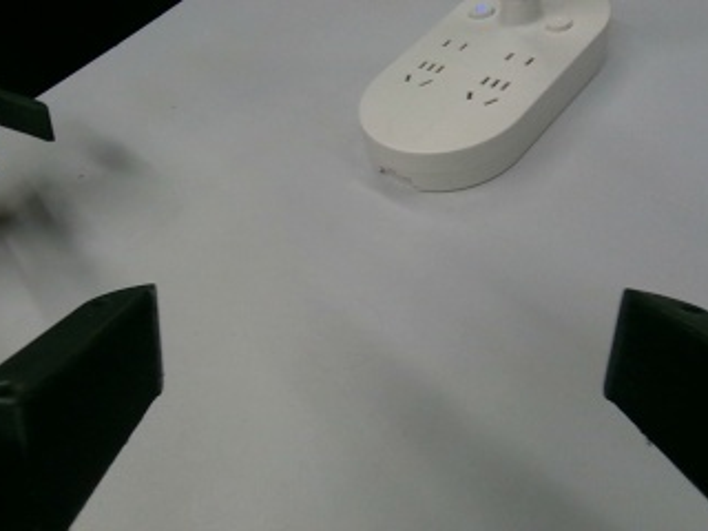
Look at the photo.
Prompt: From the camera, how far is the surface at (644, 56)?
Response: About 297 mm

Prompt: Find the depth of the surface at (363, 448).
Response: About 203 mm

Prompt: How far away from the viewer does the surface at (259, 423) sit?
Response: About 221 mm

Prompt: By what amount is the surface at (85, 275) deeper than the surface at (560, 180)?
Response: About 53 mm

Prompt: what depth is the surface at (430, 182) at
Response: About 267 mm

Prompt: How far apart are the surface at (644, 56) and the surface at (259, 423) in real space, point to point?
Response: About 306 mm

